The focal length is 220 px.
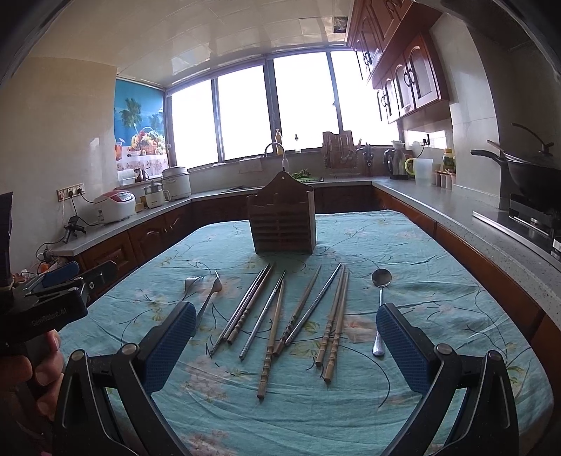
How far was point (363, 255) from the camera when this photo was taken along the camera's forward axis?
16.36 inches

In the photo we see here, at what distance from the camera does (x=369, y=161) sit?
1604mm

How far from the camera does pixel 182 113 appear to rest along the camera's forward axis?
1.991m

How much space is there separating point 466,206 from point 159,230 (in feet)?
5.166

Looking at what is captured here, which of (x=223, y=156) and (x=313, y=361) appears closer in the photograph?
(x=313, y=361)

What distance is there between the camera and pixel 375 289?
300 millimetres

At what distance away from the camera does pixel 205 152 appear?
213.7 centimetres

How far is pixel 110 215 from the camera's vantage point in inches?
40.87

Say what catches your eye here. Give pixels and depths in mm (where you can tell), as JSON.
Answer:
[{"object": "spoon", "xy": [380, 305]}, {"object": "brown wooden holder", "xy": [283, 217], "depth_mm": 453}]

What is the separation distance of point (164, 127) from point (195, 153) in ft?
1.816

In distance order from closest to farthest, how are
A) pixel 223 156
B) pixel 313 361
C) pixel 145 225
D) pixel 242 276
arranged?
pixel 313 361, pixel 242 276, pixel 145 225, pixel 223 156

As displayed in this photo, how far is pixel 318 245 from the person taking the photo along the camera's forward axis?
0.494 meters

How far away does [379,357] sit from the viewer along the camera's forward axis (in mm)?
184

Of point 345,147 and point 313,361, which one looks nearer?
point 313,361

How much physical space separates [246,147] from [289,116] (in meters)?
0.546

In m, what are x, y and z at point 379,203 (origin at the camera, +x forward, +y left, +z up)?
(1.179, -0.559, 0.214)

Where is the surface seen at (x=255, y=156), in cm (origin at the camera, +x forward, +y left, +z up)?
(202.5, 29.5, 82.9)

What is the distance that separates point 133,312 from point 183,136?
241.2 centimetres
